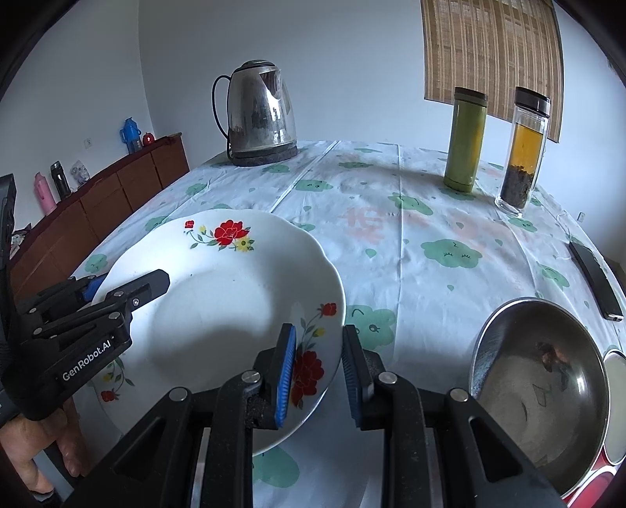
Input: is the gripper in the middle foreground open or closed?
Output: Partly open, with a gap between the jaws.
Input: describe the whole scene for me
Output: Black gripper jaws reach over a table covered with a pale, green-patterned cloth, next to a white floral plate and a shiny metal bowl. An electric kettle and two tall bottles stand further back, and a black phone-like object lies on the right. Behind the table there's a brown wooden cabinet with bottles on top, plain light walls and a woven blind.
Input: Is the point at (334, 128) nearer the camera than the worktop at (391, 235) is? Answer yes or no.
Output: no
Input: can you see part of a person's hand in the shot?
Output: Yes, part of a hand is visible at the lower left.
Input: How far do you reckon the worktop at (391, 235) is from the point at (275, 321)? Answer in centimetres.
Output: 16.8
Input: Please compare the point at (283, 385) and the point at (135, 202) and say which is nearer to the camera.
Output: point at (283, 385)
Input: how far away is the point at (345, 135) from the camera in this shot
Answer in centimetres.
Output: 150.8
